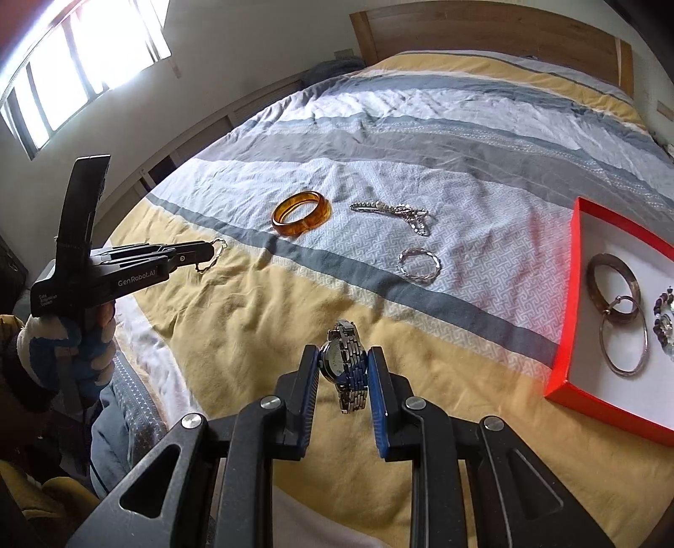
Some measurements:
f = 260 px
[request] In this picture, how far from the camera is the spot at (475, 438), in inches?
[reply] ~2.5 inches
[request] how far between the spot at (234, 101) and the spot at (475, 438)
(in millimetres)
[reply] ~1809 millimetres
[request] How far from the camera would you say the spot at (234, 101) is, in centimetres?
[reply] ~121.0 centimetres
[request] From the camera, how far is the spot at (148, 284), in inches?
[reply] ~5.5 inches
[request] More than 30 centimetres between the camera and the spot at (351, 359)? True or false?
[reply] False
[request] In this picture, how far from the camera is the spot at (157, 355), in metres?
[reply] ~0.248 metres
